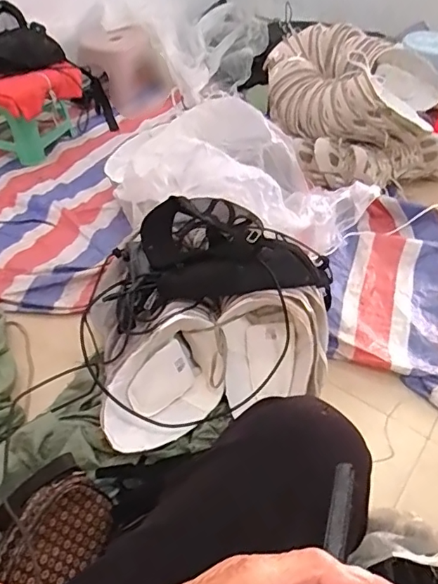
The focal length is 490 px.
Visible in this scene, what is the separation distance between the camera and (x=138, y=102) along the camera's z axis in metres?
2.27

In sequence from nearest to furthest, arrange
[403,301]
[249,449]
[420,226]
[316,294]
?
[249,449] → [316,294] → [403,301] → [420,226]

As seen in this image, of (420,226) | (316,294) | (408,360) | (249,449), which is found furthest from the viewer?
(420,226)

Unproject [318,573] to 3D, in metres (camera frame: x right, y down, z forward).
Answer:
(0.046, 0.129, 0.222)

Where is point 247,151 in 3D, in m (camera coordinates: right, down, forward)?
(0.068, -0.339, 1.204)

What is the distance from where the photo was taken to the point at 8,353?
1.03 meters

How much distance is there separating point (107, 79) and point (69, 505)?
1905 millimetres

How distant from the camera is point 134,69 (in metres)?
2.10

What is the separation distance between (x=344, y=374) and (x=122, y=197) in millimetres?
677

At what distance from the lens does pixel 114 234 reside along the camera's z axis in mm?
1354

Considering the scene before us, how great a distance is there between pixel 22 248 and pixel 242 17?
1.70 metres

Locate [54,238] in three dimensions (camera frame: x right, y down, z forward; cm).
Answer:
(-44.7, -14.5, 135.4)

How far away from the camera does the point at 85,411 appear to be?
2.916ft

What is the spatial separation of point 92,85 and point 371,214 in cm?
114.2

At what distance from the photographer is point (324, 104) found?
1391mm

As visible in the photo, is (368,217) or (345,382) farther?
(368,217)

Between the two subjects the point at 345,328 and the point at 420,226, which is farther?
the point at 420,226

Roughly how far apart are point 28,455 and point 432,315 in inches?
35.80

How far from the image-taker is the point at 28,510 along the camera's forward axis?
64.2cm

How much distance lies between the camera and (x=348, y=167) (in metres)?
1.40

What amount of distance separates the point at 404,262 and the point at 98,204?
86.9cm

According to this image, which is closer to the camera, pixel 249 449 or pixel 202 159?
pixel 249 449

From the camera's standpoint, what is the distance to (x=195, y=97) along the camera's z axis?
192.2 centimetres
